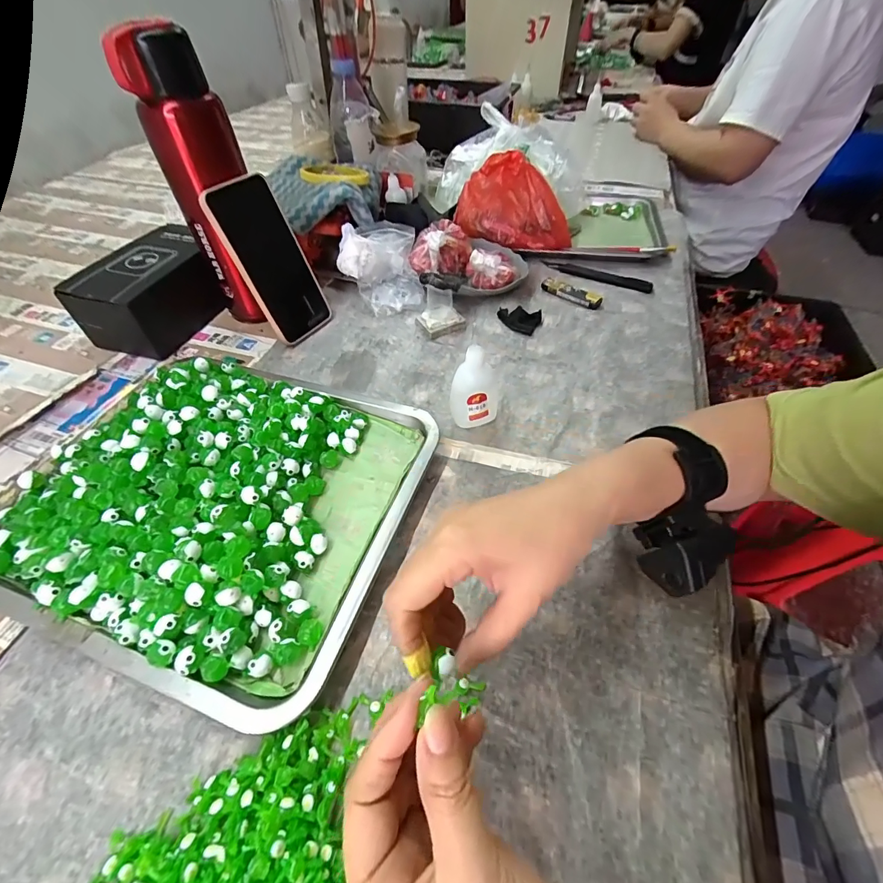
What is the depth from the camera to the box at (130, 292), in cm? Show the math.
Opposite edges: (85, 335), (208, 261)
True size across the view ≈ 17.4 cm
Size in pixels = √((208 − 85)² + (335 − 261)²) = 144 px
Focal length ≈ 410 px
Distance from the camera = focal length × true size / size in pixels = 410 × 17.4 / 144 = 49.5 cm
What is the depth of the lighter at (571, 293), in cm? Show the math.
Opposite edges: (541, 283), (601, 305)
True size across the view ≈ 8.3 cm
Size in pixels = √((601 − 541)² + (305 − 283)²) = 64 px
Distance from the camera = focal length × true size / size in pixels = 410 × 8.3 / 64 = 53.2 cm
